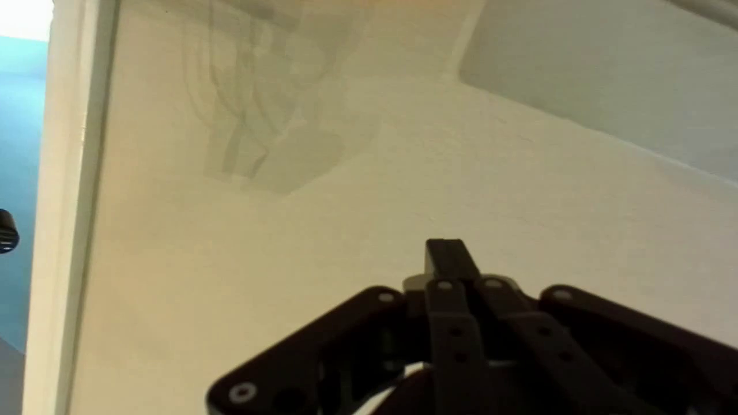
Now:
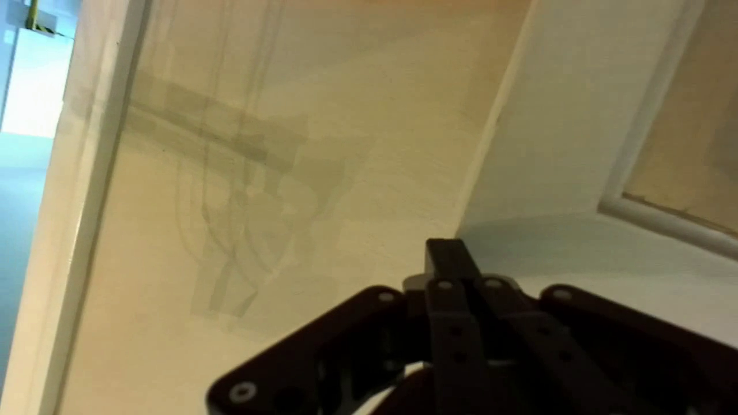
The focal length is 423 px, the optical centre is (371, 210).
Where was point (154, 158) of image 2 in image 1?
[158, 20]
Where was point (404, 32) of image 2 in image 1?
out of view
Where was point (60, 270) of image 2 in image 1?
[74, 139]
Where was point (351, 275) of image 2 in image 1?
[357, 133]
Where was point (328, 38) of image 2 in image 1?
out of view
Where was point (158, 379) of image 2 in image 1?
[178, 238]
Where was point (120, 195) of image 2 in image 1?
[126, 62]
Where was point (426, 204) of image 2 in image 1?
[432, 59]
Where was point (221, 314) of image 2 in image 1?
[234, 175]
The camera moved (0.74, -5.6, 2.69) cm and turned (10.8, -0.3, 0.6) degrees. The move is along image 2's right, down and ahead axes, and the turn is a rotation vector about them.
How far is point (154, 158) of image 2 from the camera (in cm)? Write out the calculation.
Same point in image 1: (158, 20)
Lens distortion: small
With the camera's turn undone = (158, 20) rotated by (-10.8, 0.3, -0.6) degrees = (172, 112)
Shift in y = 112 - 158 = -46 px
Pixels from centre = 112 - 210 = -98 px
Depth = (focal length * move down - pixels from centre * move ahead) / shift = (423 * (-5.6) - (-98) * 2.69) / (-46) = (-2368.8 - (-263.62)) / (-46) = -2105.18 / (-46) = 45.8 cm
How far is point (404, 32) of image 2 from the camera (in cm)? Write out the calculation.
Same point in image 1: out of view, so can't triangulate
Depth by eye: about 35.9 cm
